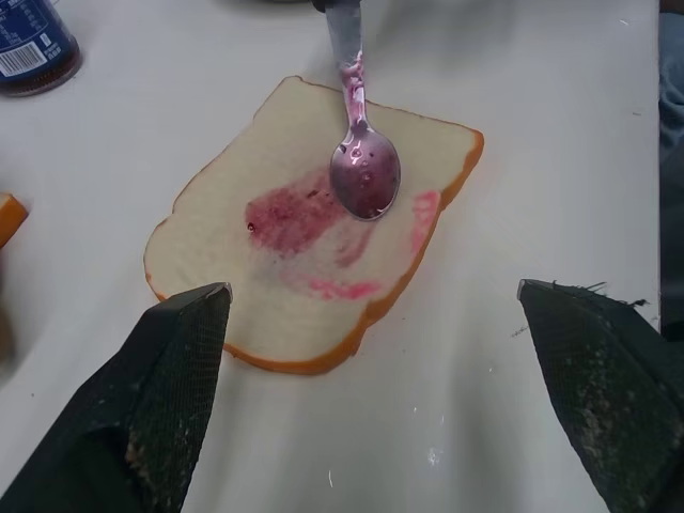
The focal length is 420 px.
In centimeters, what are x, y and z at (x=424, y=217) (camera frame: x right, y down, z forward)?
(3.2, -1.6, 16.3)

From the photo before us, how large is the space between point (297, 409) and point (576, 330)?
0.092 meters

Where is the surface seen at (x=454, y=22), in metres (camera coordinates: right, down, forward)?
(0.067, -0.140, 0.249)

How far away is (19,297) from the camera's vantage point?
17.0 cm

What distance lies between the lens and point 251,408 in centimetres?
14.0

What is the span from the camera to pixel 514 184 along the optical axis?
183 millimetres

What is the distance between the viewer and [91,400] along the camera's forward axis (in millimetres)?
60

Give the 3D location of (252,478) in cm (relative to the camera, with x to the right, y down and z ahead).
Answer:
(-2.7, 6.8, 12.9)

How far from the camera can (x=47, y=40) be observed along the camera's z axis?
0.229m

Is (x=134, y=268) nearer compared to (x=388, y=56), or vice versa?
(x=134, y=268)

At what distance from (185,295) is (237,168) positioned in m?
0.105

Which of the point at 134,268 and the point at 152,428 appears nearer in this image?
the point at 152,428

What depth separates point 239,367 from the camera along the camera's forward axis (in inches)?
5.84

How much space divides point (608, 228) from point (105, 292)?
20.4 centimetres

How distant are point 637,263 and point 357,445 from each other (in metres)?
0.124

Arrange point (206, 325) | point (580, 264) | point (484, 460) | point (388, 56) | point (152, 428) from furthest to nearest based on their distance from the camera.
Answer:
point (388, 56) > point (580, 264) > point (484, 460) > point (206, 325) > point (152, 428)

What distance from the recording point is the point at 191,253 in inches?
6.34

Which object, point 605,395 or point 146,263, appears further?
point 146,263

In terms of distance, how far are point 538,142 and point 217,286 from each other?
0.165 meters

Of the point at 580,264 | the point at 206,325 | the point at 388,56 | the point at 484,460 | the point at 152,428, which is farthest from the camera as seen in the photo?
the point at 388,56

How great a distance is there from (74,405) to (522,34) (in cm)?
27.2

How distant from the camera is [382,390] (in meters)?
0.141

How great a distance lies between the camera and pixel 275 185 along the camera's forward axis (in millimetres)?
177
